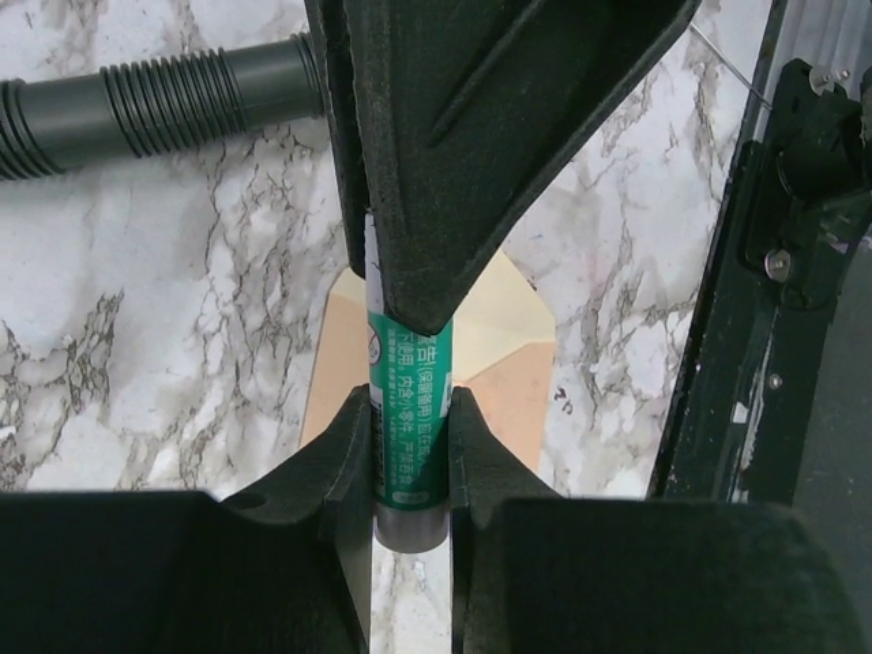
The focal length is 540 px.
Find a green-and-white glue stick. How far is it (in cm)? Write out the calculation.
Position in the image: (410, 364)
Opposite edges: (369, 385), (450, 382)
Span in pixels = √((450 − 369)² + (385 − 382)²) = 81 px
Physical span ≈ 1.9 cm
Distance = focal length × physical span ÷ span in pixels = 540 × 1.9 ÷ 81 = 12.7 cm
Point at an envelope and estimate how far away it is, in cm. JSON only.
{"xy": [504, 326], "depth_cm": 37.1}
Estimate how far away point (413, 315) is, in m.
0.107
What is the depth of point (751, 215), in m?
0.441
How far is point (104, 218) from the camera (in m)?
0.300
